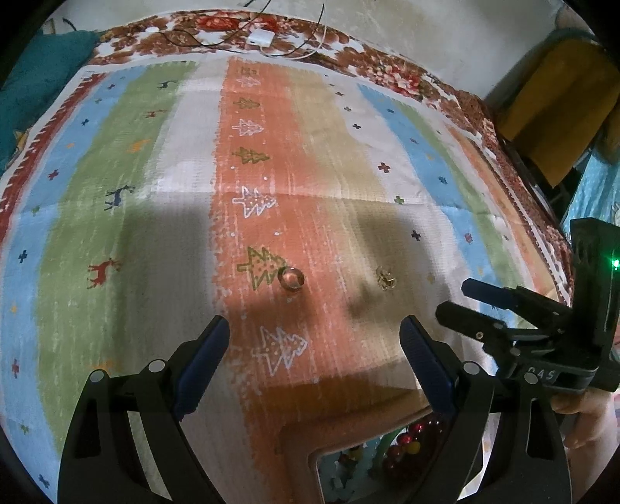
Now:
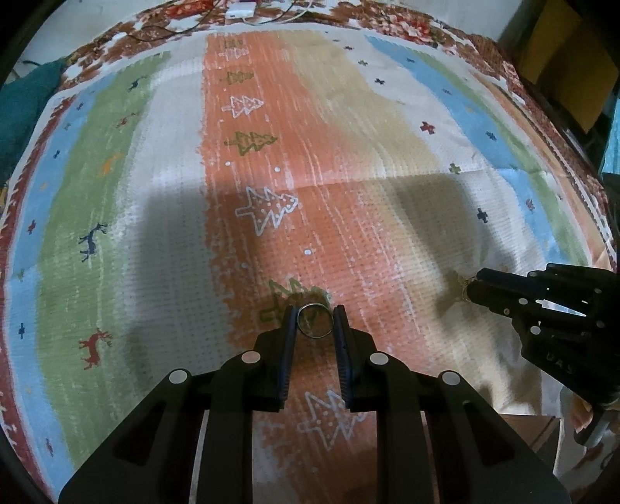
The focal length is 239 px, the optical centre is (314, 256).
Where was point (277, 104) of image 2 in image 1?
[273, 132]
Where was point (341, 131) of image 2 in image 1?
[315, 161]
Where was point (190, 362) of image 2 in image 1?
[181, 290]
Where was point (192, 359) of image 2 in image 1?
[182, 288]
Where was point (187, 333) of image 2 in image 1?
[184, 270]
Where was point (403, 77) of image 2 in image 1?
[378, 125]
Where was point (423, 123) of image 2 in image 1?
[381, 163]
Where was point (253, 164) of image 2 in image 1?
[250, 172]
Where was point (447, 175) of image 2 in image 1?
[391, 204]
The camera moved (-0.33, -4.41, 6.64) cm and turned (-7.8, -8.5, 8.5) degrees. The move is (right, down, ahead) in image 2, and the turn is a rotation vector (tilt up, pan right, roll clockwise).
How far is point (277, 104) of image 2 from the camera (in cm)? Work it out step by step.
Match in image 1: (273, 132)
Lens distortion: too large to triangulate
Depth ≈ 20.3 cm
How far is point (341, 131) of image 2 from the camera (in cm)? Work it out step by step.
Match in image 1: (315, 161)
Lens distortion: too large to triangulate
Depth ≈ 19.8 cm
